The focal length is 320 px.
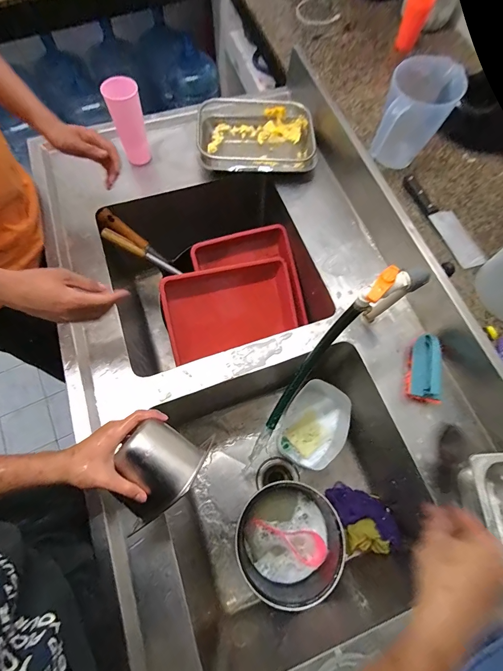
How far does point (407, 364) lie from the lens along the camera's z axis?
67.1 centimetres

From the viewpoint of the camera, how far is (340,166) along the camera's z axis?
0.91 m

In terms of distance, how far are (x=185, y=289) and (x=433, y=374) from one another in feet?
1.87

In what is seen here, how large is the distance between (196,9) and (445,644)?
2.13 m

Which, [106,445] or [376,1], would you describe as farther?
[376,1]

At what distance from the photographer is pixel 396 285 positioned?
18.61 inches

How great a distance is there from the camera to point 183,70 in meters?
1.66

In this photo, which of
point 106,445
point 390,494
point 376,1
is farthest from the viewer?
point 376,1

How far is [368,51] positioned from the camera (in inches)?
38.78

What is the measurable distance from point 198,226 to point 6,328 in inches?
21.66

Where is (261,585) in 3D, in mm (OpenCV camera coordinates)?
(24, 579, 751)

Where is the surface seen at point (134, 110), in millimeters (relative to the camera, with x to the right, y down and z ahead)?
(-261, -501, 722)

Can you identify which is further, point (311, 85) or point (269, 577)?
point (311, 85)

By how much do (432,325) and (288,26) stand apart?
1.06 m

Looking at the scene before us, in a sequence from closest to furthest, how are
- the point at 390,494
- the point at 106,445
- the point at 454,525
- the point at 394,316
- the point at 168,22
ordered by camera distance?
the point at 454,525 → the point at 106,445 → the point at 394,316 → the point at 390,494 → the point at 168,22

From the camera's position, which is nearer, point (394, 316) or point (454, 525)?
point (454, 525)

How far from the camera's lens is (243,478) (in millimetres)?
860

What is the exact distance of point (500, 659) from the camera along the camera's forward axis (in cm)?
45.9

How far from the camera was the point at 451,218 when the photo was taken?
2.512ft

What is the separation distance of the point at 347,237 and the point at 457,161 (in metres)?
0.38

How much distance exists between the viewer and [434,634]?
288 mm

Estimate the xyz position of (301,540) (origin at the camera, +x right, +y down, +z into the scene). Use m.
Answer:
(0.122, 0.504, 0.796)

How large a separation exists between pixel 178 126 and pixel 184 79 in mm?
1102
